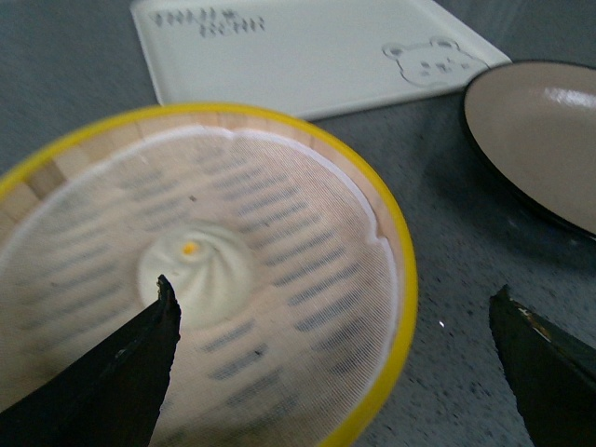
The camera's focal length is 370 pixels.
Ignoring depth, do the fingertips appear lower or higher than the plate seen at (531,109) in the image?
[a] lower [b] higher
a
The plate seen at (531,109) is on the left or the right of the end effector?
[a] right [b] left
a
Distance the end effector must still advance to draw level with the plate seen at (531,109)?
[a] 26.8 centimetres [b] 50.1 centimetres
a
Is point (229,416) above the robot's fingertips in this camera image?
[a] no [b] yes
a
